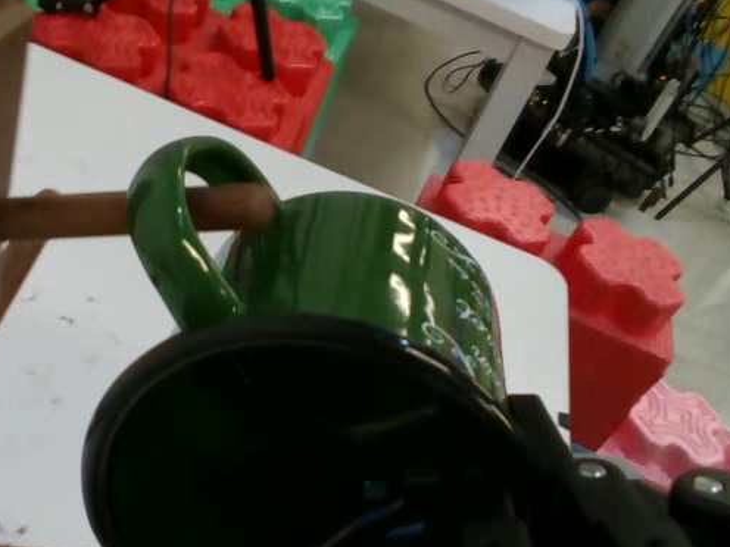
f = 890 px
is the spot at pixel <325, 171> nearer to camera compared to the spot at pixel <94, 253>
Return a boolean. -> False
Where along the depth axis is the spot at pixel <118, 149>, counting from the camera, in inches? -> Close to 27.1 inches.
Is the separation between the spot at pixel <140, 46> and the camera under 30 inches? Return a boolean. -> False
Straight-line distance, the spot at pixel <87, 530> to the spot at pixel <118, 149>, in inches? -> Around 13.2 inches.
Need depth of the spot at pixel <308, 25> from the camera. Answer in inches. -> About 43.9 inches.
